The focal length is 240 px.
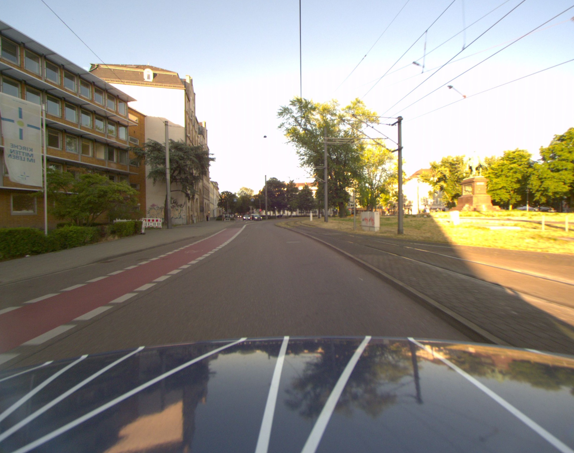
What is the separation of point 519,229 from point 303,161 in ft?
130

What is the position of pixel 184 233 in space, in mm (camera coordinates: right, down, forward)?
(-8859, 615, 20801)

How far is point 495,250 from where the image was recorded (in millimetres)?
9472

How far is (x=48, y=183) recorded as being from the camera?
1335cm

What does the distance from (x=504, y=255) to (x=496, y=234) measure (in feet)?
18.9

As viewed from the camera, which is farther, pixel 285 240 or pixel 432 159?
pixel 432 159

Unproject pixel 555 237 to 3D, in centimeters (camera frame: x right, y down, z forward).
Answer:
(1252, 47, 1131)

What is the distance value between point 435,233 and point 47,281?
59.0 ft

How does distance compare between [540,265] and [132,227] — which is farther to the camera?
[132,227]

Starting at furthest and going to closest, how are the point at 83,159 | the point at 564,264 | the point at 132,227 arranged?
the point at 83,159 → the point at 132,227 → the point at 564,264

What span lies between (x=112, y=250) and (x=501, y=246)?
56.7 ft

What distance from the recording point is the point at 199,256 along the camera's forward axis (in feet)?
33.2

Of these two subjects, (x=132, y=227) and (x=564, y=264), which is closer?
(x=564, y=264)

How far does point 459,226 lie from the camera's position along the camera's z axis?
57.6ft

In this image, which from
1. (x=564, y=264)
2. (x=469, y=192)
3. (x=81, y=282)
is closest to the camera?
(x=81, y=282)

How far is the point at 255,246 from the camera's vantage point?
12.6 m

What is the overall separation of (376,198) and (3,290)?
231ft

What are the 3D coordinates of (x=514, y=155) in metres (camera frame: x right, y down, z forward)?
(48.75, -15.21, 51.17)

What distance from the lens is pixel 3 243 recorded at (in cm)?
834

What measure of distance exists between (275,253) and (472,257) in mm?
7123

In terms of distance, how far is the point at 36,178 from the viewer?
11.7m

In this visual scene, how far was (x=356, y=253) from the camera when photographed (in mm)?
9249

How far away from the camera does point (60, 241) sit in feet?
34.2
